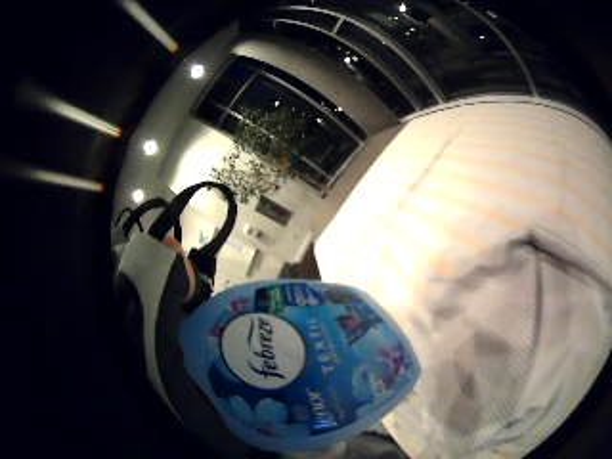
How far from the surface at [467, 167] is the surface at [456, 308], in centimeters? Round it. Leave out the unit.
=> 28
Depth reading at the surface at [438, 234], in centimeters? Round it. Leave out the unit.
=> 23
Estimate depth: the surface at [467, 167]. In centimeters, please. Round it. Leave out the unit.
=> 23
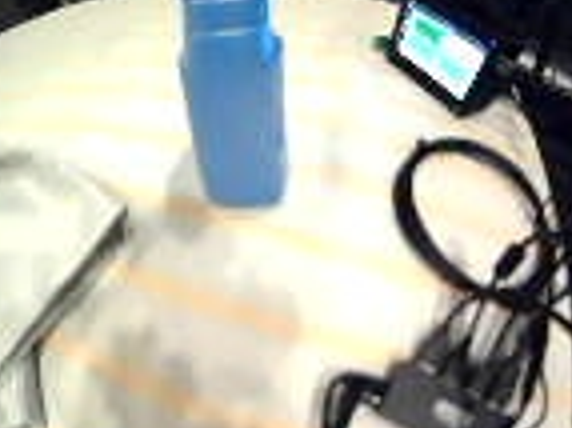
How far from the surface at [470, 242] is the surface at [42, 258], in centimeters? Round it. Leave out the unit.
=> 34
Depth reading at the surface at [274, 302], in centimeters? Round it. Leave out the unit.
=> 19
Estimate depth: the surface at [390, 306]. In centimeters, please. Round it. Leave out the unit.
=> 19
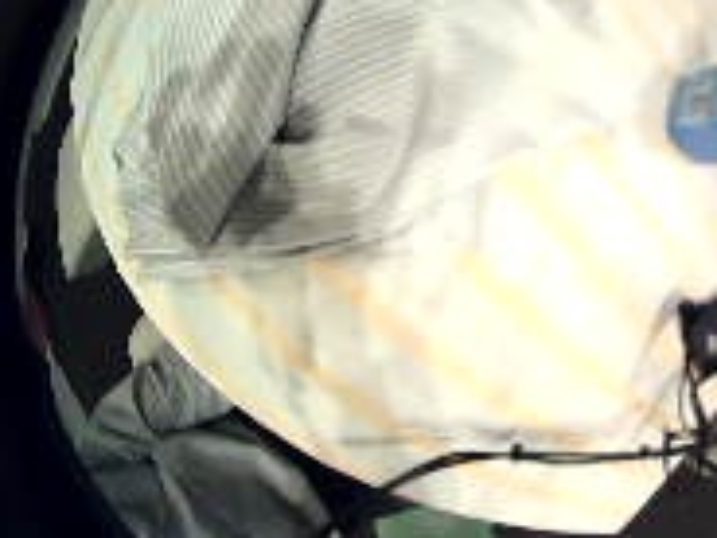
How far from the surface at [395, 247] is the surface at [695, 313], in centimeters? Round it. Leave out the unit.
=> 29
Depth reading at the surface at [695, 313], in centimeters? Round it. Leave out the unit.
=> 15
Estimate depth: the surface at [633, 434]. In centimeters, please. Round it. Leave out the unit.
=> 18
